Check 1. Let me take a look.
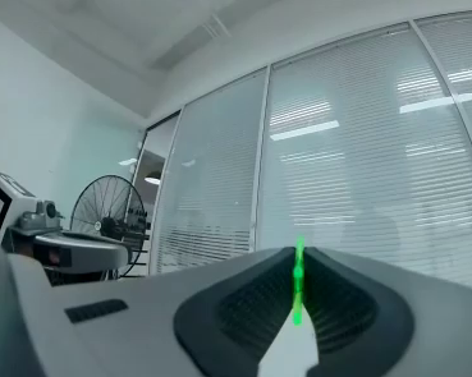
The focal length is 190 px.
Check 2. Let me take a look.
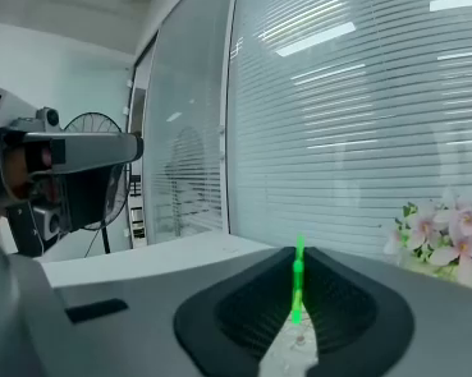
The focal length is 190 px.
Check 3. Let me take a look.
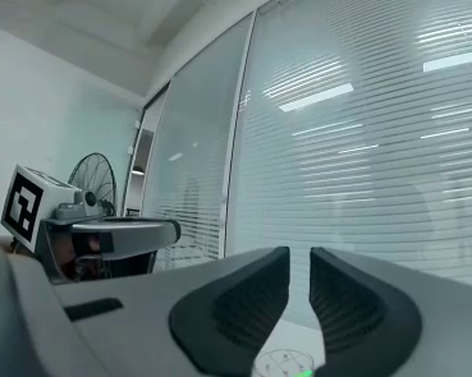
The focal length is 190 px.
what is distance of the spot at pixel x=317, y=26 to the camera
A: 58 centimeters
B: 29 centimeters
A
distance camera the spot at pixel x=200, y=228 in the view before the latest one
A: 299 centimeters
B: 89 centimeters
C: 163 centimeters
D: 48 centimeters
B
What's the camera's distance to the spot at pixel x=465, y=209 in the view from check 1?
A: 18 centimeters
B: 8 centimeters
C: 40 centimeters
C
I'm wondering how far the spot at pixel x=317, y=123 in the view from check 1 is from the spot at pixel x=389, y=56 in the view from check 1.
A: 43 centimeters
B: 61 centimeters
B
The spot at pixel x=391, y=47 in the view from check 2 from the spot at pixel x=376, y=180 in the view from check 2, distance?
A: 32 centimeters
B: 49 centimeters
A
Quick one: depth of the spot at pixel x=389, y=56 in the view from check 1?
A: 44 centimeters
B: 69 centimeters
B
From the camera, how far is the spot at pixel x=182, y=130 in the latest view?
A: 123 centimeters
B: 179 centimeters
A
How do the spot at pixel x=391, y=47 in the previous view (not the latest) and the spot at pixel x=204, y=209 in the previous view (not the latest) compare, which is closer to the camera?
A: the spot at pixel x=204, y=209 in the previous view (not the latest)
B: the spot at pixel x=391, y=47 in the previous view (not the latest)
B
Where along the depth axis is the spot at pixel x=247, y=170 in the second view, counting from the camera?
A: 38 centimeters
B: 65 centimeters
B
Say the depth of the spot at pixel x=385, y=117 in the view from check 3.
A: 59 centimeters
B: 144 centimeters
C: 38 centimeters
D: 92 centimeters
C
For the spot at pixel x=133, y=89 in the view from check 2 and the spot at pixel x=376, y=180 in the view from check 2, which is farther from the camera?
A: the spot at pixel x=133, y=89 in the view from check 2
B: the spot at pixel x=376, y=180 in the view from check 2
A
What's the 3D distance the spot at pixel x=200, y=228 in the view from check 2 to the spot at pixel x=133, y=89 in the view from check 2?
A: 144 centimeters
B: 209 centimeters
B
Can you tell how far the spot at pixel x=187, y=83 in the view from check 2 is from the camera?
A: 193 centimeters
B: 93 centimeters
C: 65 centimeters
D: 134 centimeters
B
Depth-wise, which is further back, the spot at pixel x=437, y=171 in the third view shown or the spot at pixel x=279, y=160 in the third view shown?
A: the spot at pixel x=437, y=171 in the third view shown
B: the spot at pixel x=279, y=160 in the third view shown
B
